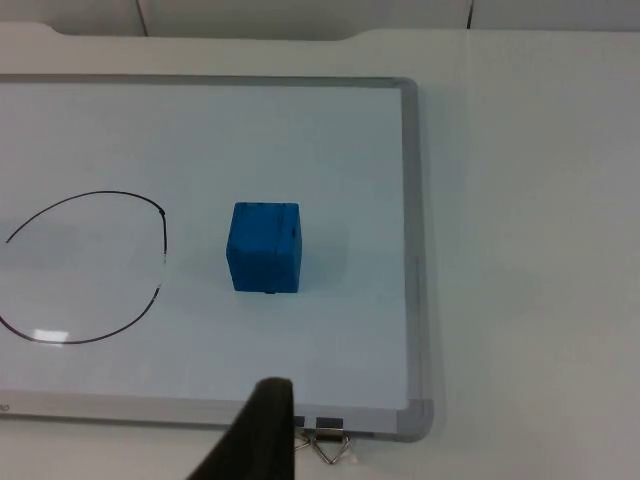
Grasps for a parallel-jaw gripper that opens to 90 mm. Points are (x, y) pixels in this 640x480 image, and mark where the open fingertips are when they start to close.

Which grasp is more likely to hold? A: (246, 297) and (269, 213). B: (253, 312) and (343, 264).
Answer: A

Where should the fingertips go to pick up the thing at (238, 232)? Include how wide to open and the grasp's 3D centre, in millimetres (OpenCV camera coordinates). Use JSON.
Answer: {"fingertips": [[221, 251], [313, 253]], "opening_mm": 71, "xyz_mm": [-40, -4, 466]}

